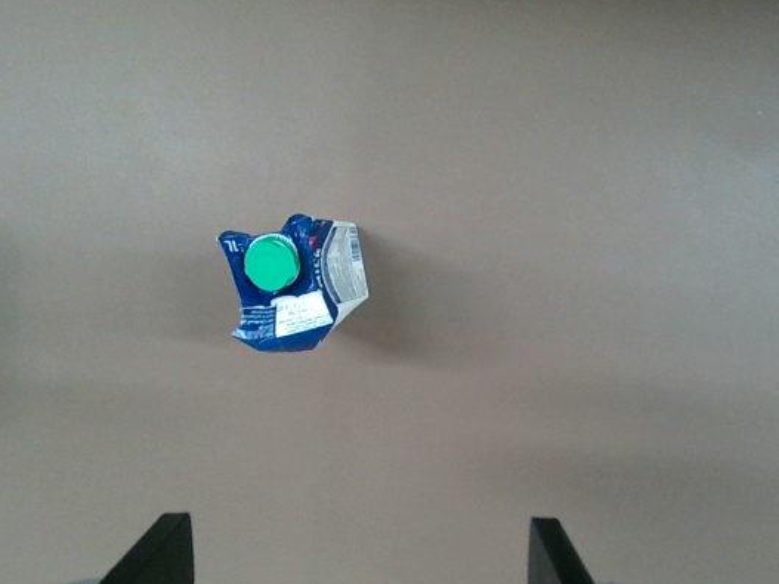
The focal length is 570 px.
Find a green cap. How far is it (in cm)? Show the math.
Pixel: (271, 262)
Endpoints: (271, 234), (271, 292)
Apparent size = 292 - 234 = 58 px
True size ≈ 3.4 cm
Distance = focal length * true size / apparent size = 570 * 3.4 / 58 = 33.4 cm
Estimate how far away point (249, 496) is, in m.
0.575
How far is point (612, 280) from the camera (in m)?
0.530
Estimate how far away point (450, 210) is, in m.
0.527
